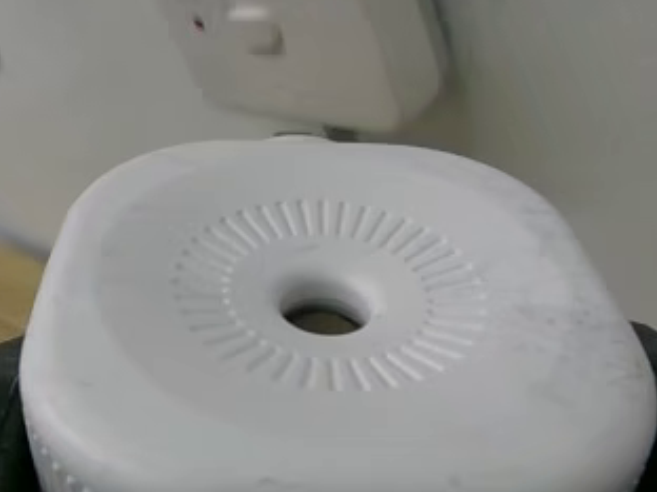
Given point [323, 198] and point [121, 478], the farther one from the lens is point [323, 198].
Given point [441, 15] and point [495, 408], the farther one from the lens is point [441, 15].
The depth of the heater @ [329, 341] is 3.0 inches.
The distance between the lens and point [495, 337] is 3.0 inches.
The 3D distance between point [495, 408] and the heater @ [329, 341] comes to 0.6 inches.
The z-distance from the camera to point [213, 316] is 3.0 inches.
